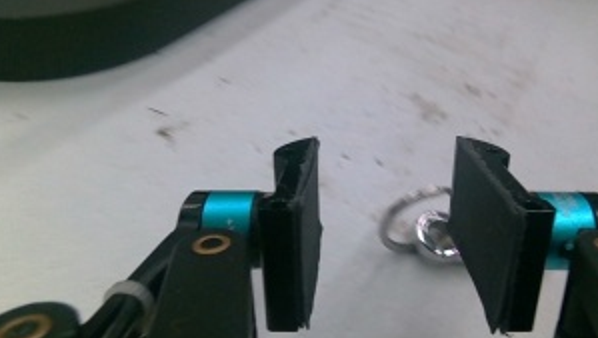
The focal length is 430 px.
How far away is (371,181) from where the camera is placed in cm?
16.7

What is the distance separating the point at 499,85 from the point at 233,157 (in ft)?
0.464

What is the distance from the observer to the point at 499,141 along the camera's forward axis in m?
0.187

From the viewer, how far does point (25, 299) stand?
0.439ft

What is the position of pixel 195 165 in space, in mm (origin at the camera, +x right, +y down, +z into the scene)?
(-39, -2, 170)

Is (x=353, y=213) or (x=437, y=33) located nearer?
(x=353, y=213)

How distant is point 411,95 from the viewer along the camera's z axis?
0.206 m

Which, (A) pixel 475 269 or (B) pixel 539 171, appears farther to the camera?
(B) pixel 539 171

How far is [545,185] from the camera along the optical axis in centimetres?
17.1

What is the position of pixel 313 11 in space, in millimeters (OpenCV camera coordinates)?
(9, -94, 258)

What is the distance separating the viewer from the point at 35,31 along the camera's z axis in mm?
184

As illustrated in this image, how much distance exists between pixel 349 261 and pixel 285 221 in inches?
2.83

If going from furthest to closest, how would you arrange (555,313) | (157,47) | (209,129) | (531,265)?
(157,47)
(209,129)
(555,313)
(531,265)

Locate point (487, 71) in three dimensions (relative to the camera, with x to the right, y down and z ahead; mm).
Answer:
(102, -53, 224)

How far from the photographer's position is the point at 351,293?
13.7 cm

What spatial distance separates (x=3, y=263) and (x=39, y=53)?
93 millimetres

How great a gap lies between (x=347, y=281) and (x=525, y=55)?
0.602 ft

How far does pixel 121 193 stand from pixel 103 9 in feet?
0.270

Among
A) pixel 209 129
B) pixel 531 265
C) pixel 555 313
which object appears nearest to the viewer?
pixel 531 265

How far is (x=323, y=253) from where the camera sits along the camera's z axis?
0.146 meters

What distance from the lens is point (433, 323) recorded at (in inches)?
5.17

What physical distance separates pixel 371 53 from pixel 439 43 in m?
0.045

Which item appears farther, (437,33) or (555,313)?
(437,33)
